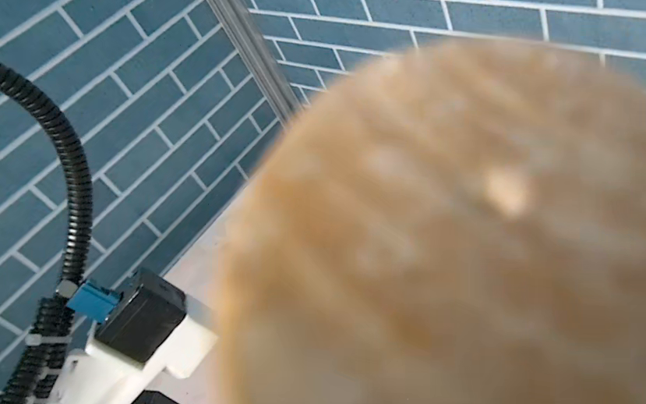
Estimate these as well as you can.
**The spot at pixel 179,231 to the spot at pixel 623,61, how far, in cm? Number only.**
69.7

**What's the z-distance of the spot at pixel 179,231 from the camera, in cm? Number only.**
92.4

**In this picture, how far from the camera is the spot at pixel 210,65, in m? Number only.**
0.904

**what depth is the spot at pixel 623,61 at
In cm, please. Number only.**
49.0

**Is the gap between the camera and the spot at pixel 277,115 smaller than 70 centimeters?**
no

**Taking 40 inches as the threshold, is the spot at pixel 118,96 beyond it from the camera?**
no

